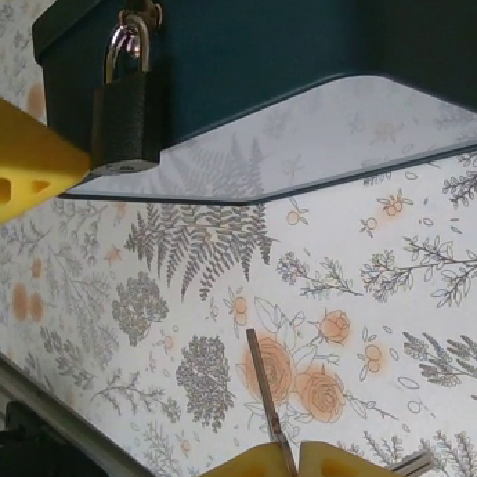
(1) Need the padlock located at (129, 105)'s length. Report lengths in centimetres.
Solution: 5.2 cm, roughly.
